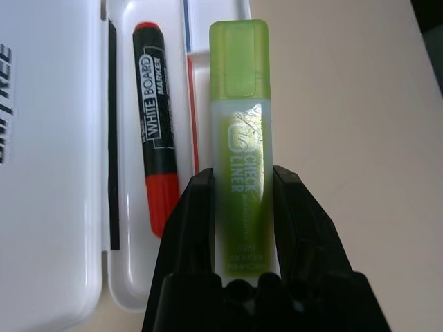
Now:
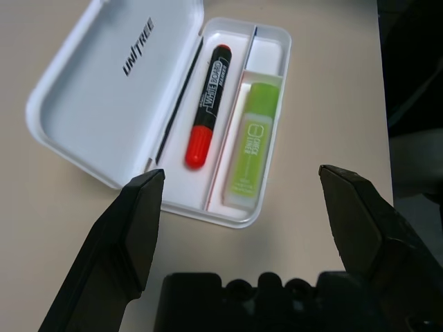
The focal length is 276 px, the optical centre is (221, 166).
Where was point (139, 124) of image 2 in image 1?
[65, 216]
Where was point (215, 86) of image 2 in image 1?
[153, 99]
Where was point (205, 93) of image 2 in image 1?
[144, 118]
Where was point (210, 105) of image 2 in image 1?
[157, 135]
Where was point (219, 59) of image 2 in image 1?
[144, 52]
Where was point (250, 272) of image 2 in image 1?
out of view
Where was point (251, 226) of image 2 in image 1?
hidden
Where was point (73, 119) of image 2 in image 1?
out of view
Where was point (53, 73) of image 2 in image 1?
out of view
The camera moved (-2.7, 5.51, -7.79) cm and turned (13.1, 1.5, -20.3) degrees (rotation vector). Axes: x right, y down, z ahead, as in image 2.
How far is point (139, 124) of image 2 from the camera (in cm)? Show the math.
Same point in image 1: (65, 216)
Lens distortion: small
Corrected for the turn = (65, 216) rotated by (-13.1, -1.5, 20.3) degrees = (28, 221)
Parallax in x = 28 - 139 = -111 px
Pixels from centre = 28 - 221 = -193 px
Depth = (focal length * move right - pixels from centre * move ahead) / parallax = (276 * (-2.7) - (-193) * (-7.79)) / (-111) = (-745.2 - 1503.47) / (-111) = -2248.67 / (-111) = 20.3 cm
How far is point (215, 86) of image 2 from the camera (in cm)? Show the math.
Same point in image 1: (153, 99)
Lens distortion: small
Corrected for the turn = (153, 99) rotated by (-13.1, -1.5, 20.3) degrees = (164, 142)
Parallax in y = 142 - 86 = 56 px
Pixels from centre = 142 - 166 = -24 px
Depth = (focal length * move down - pixels from centre * move ahead) / parallax = (276 * 5.51 - (-24) * (-7.79)) / 56 = (1520.76 - 186.96) / 56 = 1333.8 / 56 = 23.8 cm
